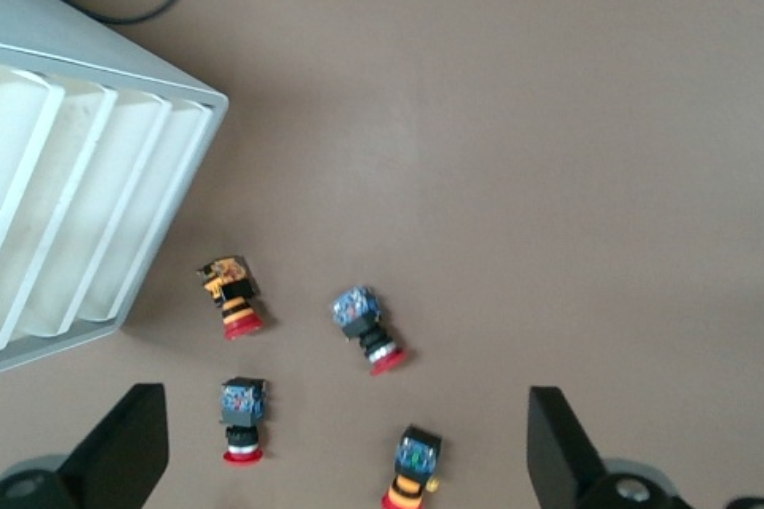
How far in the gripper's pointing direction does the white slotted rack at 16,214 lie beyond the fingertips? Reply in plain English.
288 mm along the approach axis.
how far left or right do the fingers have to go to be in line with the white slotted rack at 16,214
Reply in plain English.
Maybe 263 mm to the left.
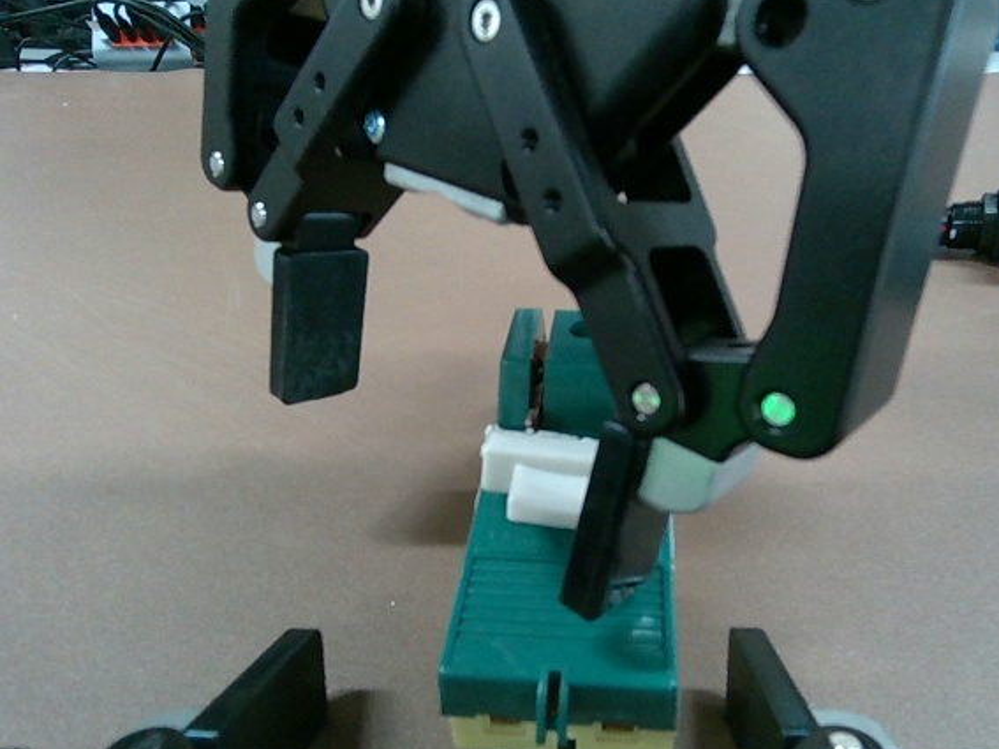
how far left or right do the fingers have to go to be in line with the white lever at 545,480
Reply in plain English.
Maybe 6 mm to the right.
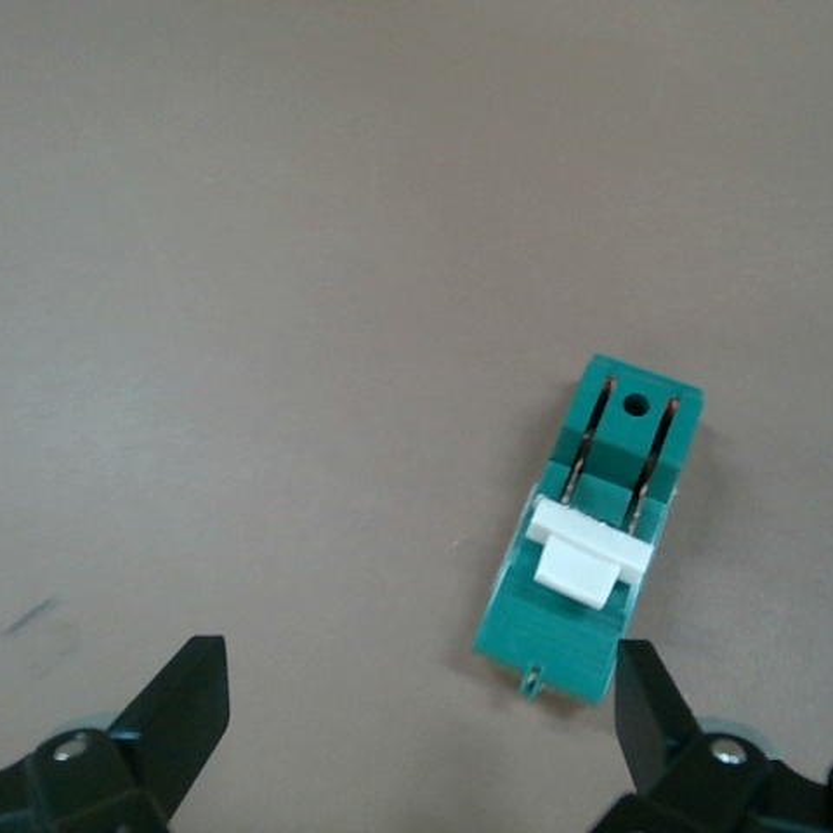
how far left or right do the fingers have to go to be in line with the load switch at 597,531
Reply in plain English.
Maybe 51 mm to the right.
